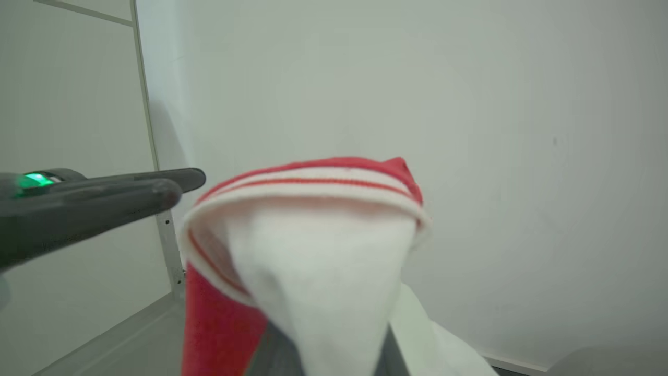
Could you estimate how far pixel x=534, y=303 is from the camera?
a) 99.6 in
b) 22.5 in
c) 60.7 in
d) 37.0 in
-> b
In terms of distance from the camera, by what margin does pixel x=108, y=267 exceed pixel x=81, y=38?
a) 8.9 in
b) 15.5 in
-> a
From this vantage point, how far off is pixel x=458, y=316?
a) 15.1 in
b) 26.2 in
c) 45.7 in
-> b
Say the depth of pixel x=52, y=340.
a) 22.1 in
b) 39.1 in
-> a
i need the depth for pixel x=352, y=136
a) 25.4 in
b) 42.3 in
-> a
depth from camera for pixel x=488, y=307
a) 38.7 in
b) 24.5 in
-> b
